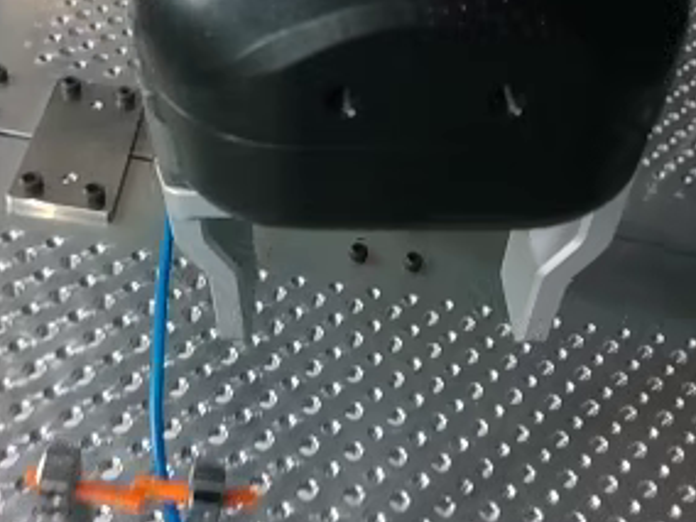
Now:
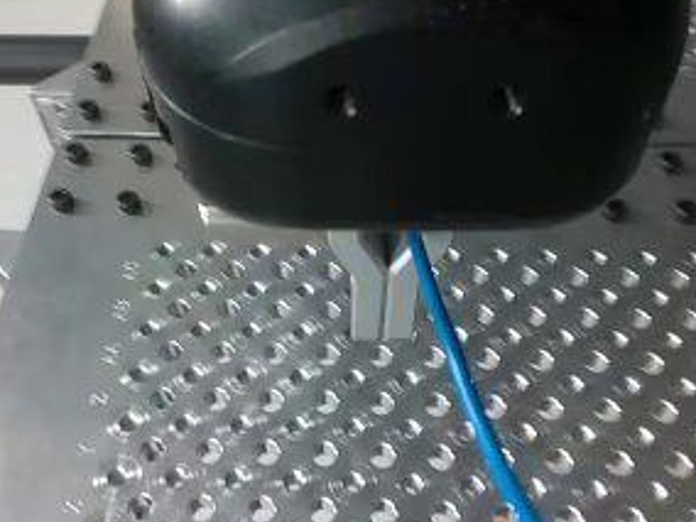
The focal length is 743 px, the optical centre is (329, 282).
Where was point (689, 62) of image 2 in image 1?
hidden
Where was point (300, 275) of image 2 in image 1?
[86, 268]
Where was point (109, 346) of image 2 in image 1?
out of view
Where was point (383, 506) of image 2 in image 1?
[111, 463]
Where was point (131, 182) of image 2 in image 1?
out of view
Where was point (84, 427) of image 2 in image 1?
out of view
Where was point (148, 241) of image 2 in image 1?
out of view
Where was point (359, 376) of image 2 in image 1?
[117, 358]
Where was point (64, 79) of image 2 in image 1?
out of view
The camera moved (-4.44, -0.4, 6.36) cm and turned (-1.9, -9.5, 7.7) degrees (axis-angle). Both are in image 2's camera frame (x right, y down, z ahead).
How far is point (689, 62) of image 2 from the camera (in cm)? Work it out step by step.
In image 1: hidden, so can't triangulate
Estimated depth ≈ 38.8 cm
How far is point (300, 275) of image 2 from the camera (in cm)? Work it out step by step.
In image 1: (86, 268)
Lens distortion: small
Without the rotation = (86, 268) rotated by (1.9, 9.5, -7.7) degrees = (215, 268)
Disparity in x = 215 - 300 = -85 px
Pixels from centre = 215 - 329 = -114 px
Depth = (focal length · move right - pixels from centre · move ahead) / disparity = (743 · (-4.44) - (-114) · 6.36) / (-85) = (-3298.92 - (-725.04)) / (-85) = -2573.88 / (-85) = 30.3 cm
